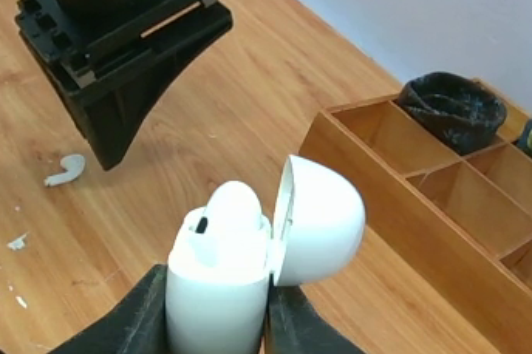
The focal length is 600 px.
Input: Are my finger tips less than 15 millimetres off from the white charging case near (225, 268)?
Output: No
